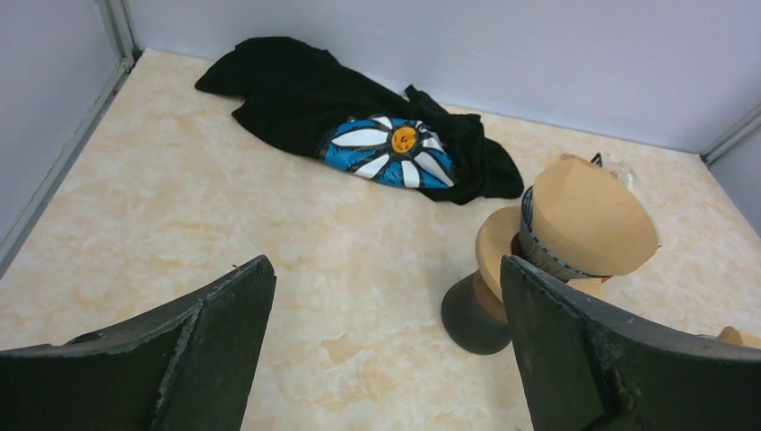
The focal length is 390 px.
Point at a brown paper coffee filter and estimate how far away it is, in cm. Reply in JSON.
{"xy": [590, 220], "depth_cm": 28.9}
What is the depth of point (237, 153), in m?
0.527
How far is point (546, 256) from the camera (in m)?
0.291
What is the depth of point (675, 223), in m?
0.678
